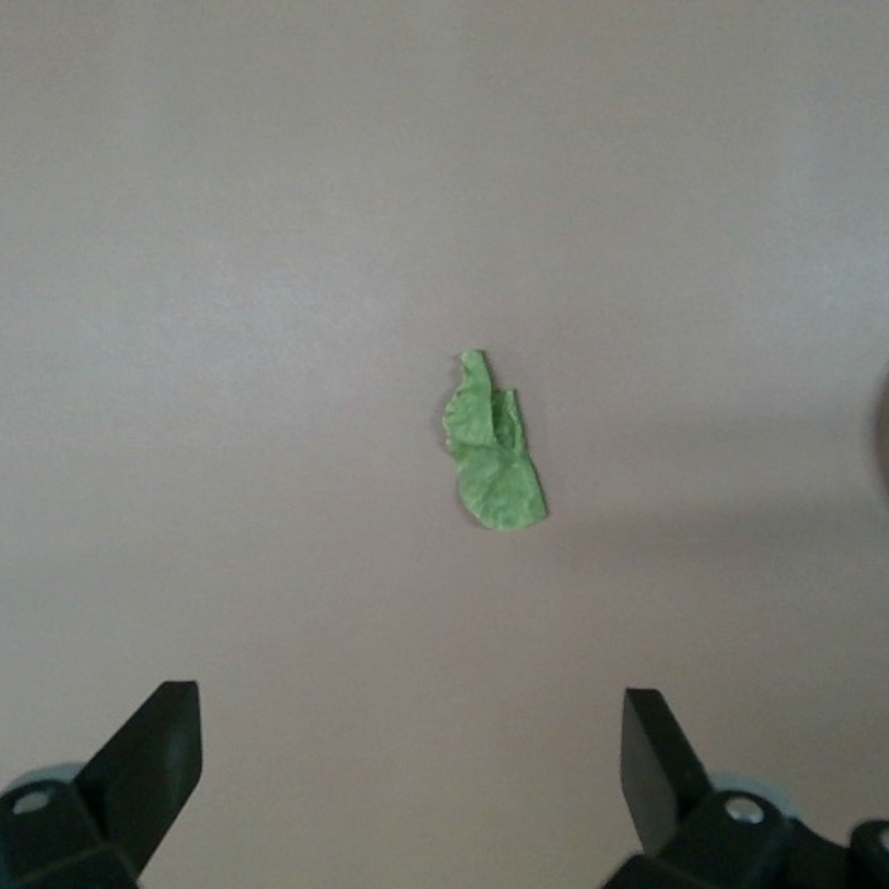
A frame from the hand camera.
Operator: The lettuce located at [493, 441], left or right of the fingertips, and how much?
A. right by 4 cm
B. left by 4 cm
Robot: A
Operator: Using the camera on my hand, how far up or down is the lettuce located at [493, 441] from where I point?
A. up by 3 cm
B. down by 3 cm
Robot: A
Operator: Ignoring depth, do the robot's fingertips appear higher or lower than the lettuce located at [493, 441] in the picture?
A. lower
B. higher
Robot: A
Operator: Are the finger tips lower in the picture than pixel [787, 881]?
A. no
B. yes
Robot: A
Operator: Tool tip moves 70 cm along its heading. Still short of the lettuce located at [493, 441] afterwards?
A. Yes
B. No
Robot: B
